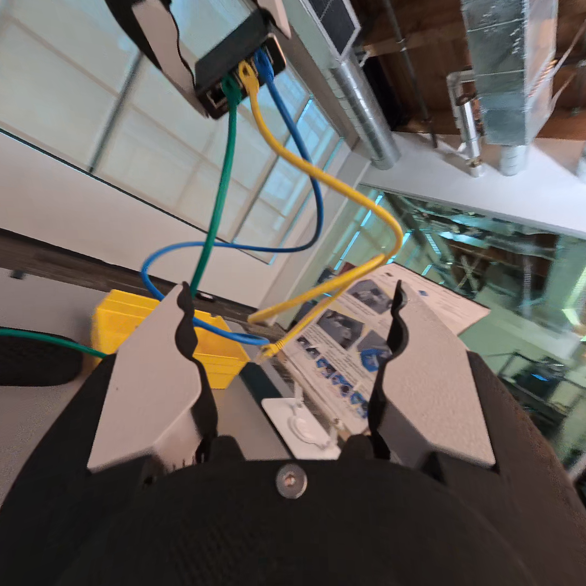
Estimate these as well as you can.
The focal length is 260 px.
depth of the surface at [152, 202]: 273.8 centimetres.
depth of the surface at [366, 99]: 272.7 centimetres.
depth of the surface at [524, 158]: 232.6 centimetres.
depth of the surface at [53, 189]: 221.3 centimetres.
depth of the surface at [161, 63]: 22.3 centimetres.
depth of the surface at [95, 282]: 227.6 centimetres.
